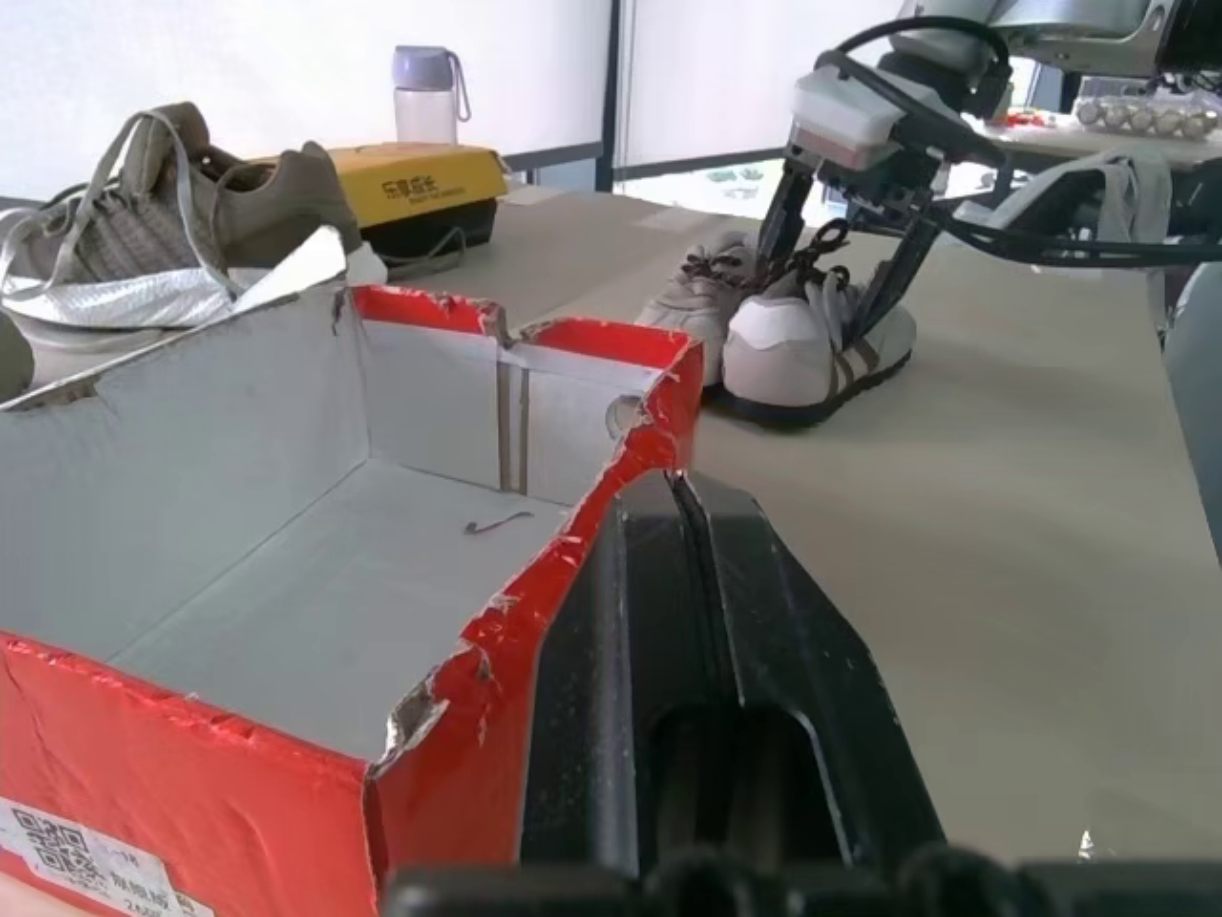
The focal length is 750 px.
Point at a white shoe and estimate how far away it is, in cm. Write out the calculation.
Position in the image: (791, 362)
Opposite edges: (773, 287), (846, 400)
Span in the image = √((846 − 773)² + (400 − 287)²) = 135 px
Actual span ≈ 6.6 cm
Depth = focal length × actual span / span in the image = 750 × 6.6 / 135 = 36.7 cm
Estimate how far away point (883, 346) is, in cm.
39.0
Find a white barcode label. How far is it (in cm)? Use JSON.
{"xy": [69, 854], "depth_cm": 14.7}
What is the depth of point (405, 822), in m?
0.10
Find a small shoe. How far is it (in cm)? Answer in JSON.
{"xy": [697, 304], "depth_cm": 37.7}
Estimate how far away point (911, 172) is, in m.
0.33
